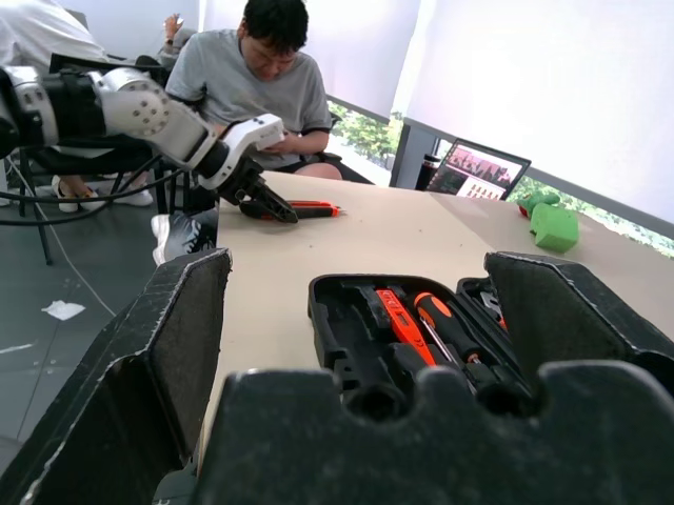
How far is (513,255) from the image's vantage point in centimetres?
9.2

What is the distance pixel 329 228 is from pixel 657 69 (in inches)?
29.63

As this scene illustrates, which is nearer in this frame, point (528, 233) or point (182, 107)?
point (182, 107)

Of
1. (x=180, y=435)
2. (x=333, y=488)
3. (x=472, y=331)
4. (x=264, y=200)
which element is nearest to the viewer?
(x=333, y=488)

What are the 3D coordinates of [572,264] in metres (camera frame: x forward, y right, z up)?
(0.076, 0.044, -0.003)

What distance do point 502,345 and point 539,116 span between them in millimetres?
885

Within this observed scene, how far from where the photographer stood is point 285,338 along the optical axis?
32.6 cm

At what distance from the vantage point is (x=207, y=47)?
1198 millimetres

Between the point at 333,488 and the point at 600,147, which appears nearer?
the point at 333,488

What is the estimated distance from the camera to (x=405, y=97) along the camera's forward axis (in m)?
1.604

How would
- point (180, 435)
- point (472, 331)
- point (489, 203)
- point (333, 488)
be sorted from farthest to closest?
point (489, 203)
point (472, 331)
point (180, 435)
point (333, 488)

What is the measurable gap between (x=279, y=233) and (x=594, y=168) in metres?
0.763

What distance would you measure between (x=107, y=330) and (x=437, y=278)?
17.27 inches

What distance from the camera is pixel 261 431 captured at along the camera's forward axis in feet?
0.141

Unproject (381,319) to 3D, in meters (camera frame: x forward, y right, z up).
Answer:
(0.342, 0.040, -0.057)

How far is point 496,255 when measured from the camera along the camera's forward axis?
0.314ft

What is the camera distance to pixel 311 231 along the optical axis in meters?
0.515

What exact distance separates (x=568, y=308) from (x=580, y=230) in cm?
82.2

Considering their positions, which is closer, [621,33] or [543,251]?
[543,251]

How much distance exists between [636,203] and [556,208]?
0.298 meters

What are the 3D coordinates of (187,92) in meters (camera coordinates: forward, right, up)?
(1.249, -0.435, 0.472)

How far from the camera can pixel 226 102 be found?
1246 mm

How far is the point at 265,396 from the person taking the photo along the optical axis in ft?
0.154
